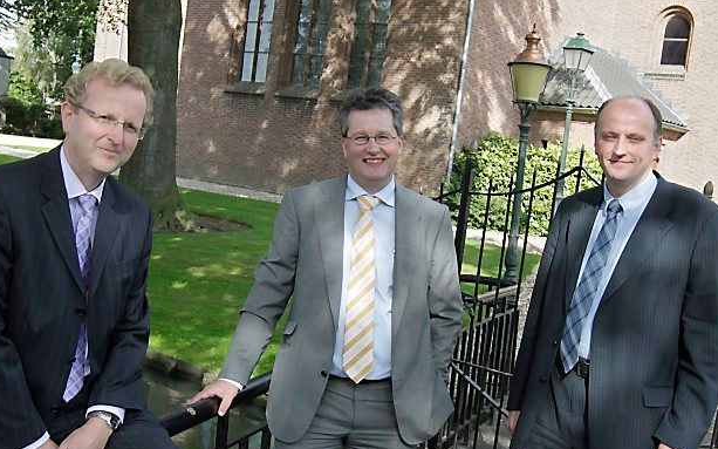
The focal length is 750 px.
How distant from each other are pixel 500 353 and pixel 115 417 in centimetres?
387

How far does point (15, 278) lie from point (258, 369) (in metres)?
5.76

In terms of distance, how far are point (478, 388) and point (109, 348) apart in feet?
8.04

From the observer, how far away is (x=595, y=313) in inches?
100

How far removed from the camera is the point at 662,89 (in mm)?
22456

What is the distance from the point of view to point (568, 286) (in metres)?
2.68

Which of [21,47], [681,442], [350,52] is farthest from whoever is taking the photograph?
[21,47]

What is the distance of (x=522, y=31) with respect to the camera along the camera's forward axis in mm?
20478

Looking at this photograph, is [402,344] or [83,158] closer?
[83,158]

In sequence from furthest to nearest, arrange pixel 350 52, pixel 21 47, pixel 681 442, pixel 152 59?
pixel 21 47, pixel 350 52, pixel 152 59, pixel 681 442

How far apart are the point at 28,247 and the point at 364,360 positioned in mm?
1156

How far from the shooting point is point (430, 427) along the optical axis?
2.65 m

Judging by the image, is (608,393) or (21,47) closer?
(608,393)

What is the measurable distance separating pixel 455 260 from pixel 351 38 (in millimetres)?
19376

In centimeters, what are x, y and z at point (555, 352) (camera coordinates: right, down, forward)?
(70, 45, 263)

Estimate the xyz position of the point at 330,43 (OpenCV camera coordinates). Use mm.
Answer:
(-801, -5200, 21681)

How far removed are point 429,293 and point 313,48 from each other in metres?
20.4

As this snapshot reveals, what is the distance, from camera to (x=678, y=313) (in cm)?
246

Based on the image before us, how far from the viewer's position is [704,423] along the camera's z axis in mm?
2438

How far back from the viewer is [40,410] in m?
2.07

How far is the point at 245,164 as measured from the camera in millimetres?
23285

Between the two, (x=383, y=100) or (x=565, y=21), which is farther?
(x=565, y=21)

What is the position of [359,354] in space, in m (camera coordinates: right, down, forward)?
(0.00, 0.46, 2.62)
